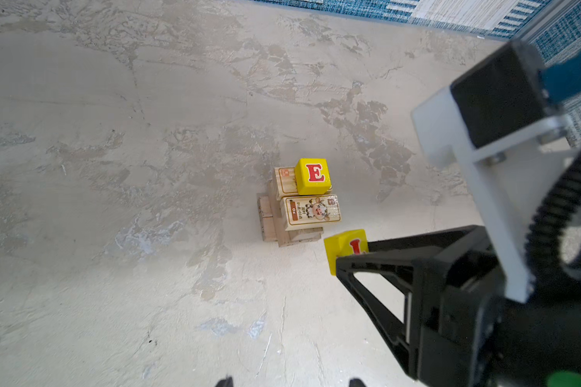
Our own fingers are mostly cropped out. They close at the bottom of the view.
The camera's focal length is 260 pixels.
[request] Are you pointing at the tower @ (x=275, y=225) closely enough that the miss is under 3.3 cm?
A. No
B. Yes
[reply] A
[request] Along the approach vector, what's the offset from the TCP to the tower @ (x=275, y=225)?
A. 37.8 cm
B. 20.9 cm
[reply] B
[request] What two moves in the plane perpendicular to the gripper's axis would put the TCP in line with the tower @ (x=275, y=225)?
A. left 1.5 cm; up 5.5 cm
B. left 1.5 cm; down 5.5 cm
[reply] B
